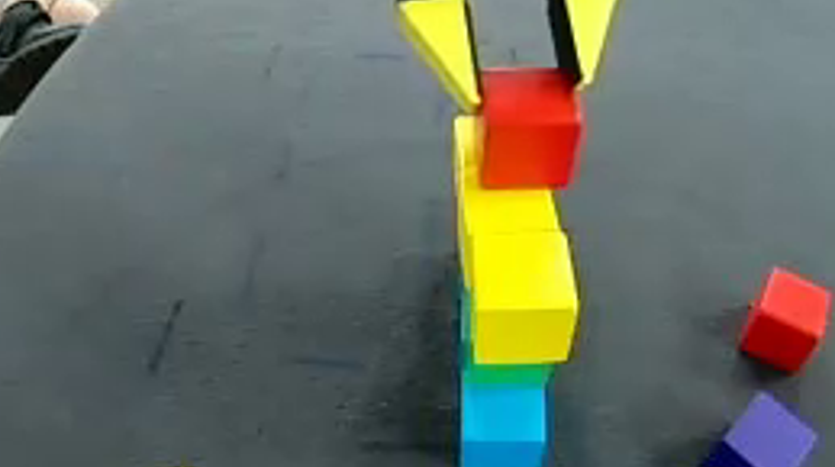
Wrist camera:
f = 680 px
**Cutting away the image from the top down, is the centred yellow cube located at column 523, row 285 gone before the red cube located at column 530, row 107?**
No.

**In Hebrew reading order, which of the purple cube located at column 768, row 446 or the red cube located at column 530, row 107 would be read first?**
The purple cube.

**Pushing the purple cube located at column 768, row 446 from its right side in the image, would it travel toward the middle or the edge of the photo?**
The middle.

